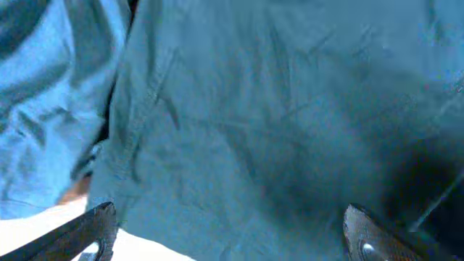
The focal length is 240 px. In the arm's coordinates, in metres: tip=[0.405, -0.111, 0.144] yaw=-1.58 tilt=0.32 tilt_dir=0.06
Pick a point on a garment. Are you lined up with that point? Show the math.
Garment: pixel (286, 107)
Spot straight below the gripper: (234, 143)
Gap right in the image: about 0.053 m
Gap up in the image: about 0.038 m
Image right, in the arm's axes = (cos(yaw), sin(yaw)) = (cos(-1.58), sin(-1.58)) = (-0.009, -1.000)
Image up, in the arm's axes = (-sin(yaw), cos(yaw)) = (1.000, -0.009)
Move = gap right * image right + gap up * image up = 0.053 * (-0.009, -1.000) + 0.038 * (1.000, -0.009) = (0.038, -0.053) m
Target = tip + move = (0.405, -0.111) + (0.038, -0.053) = (0.443, -0.164) m
Length of the move = sqrt(0.038^2 + (-0.053)^2) = 0.065 m
Lined up (within 0.02 m)? 0.065 >= 0.02, so no
